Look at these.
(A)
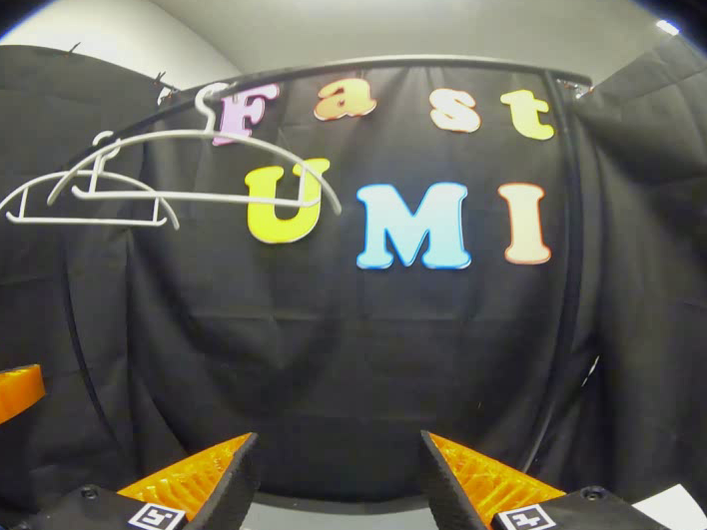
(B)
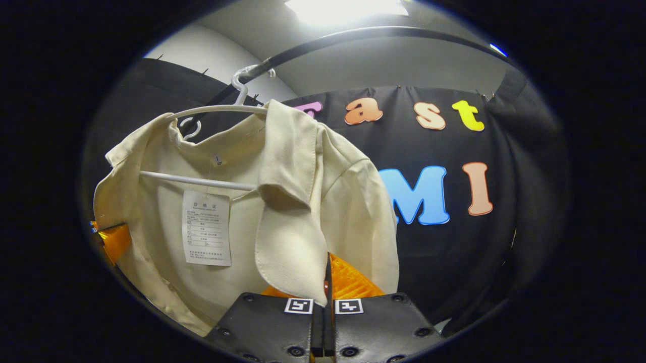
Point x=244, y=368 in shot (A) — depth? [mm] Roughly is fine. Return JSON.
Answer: {"value_mm": 923}
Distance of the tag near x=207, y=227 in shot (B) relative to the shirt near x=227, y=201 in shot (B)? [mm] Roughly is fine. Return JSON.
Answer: {"value_mm": 40}
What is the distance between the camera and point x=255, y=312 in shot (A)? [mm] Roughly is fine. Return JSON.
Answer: {"value_mm": 948}
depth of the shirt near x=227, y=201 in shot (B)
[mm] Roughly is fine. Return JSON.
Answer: {"value_mm": 152}
